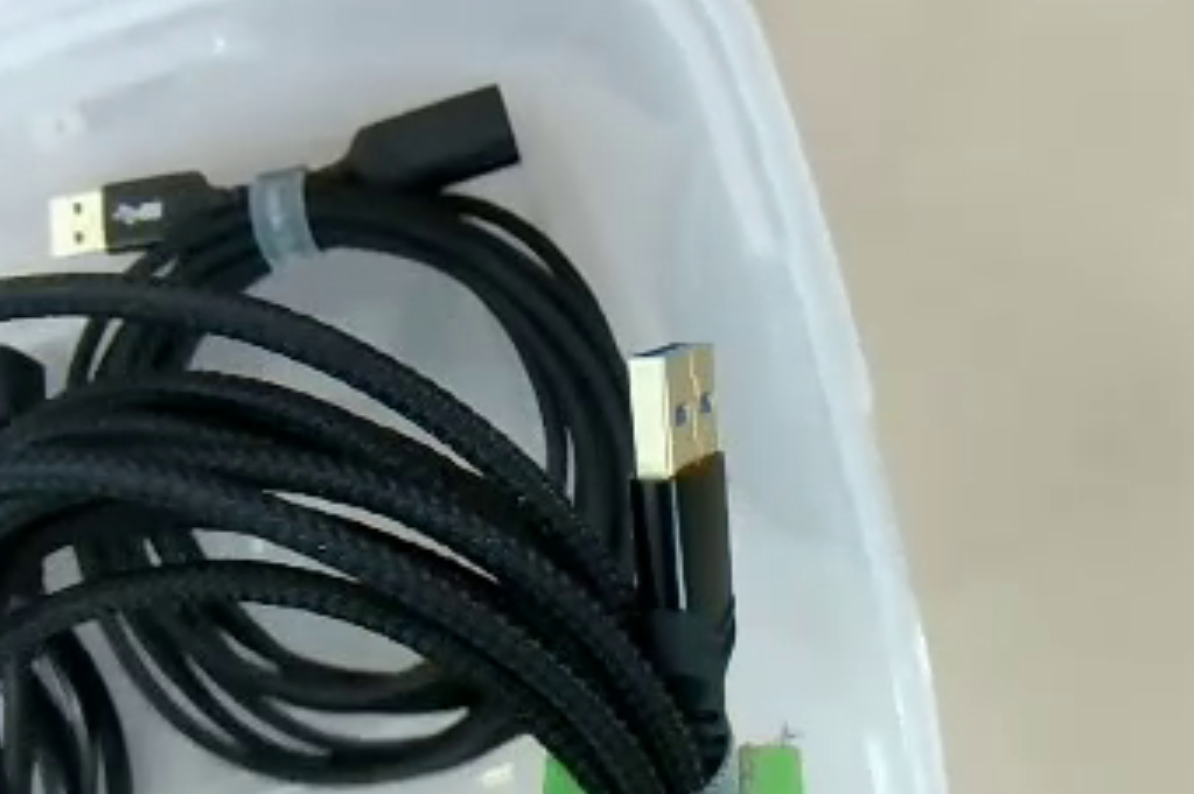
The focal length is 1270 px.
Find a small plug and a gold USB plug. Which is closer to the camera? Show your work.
Small plug: at (106, 215), depth ≈ 23.5 cm
Gold USB plug: at (674, 417), depth ≈ 12.1 cm
Comparison: 12.1 < 23.5
Answer: gold USB plug
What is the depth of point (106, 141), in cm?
23.7
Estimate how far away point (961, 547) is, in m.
0.318
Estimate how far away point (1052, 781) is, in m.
0.342
